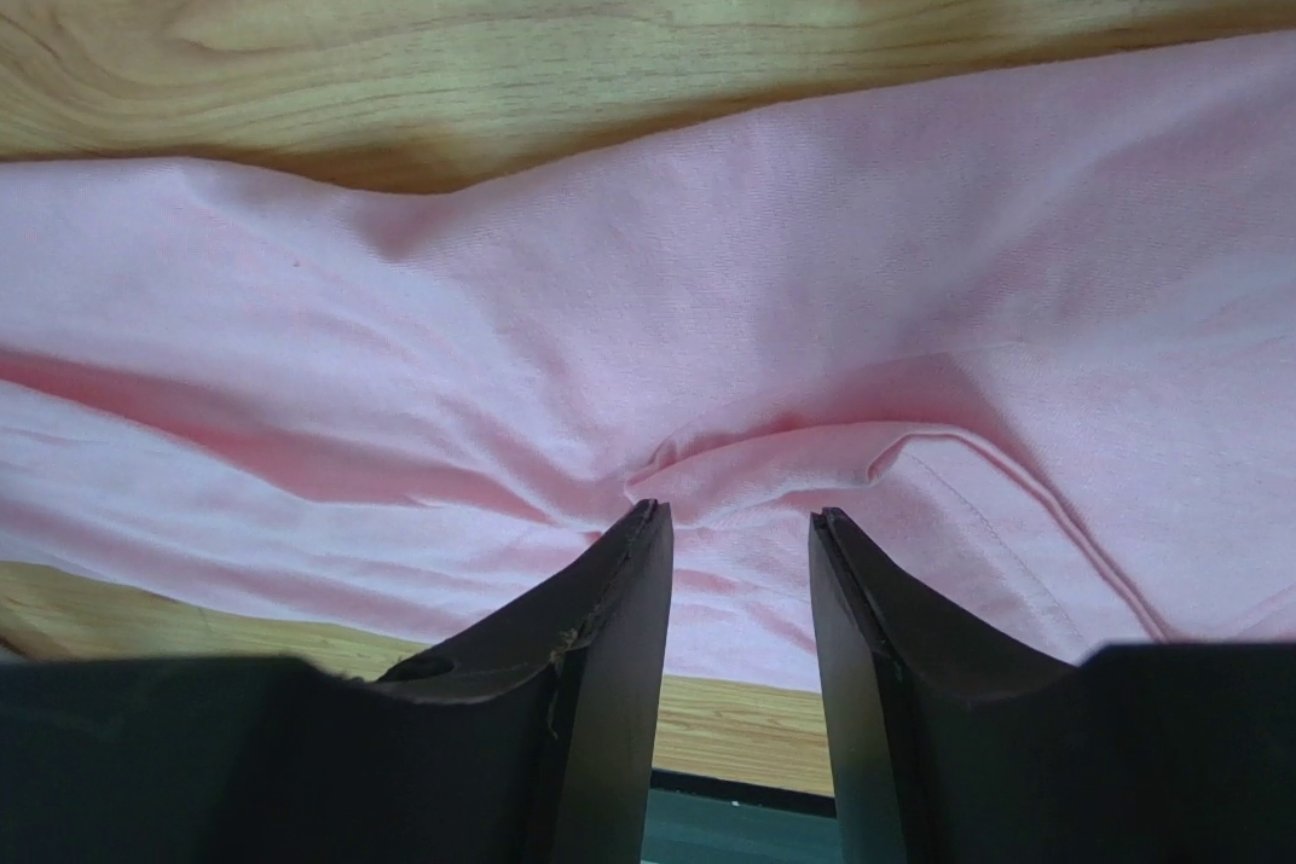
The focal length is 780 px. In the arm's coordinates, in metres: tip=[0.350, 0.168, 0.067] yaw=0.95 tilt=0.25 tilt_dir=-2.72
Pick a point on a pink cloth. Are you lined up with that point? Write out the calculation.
Pink cloth: pixel (1072, 312)
Spot straight below the gripper: (779, 366)
Gap right in the image ≈ 0.060 m
Gap up in the image ≈ 0.023 m
Image right, in the arm's axes = (cos(yaw), sin(yaw)) = (cos(0.95), sin(0.95)) = (0.582, 0.813)
Image up, in the arm's axes = (-sin(yaw), cos(yaw)) = (-0.813, 0.582)
Move = gap right × image right + gap up × image up = 0.060 × (0.582, 0.813) + 0.023 × (-0.813, 0.582) = (0.016, 0.062) m
New position = tip + move = (0.350, 0.168) + (0.016, 0.062) = (0.366, 0.230) m
Length of the move = √(0.016² + 0.062²) = 0.064 m
Lined up (within 0.02 m)? 0.064 ≥ 0.02, so no
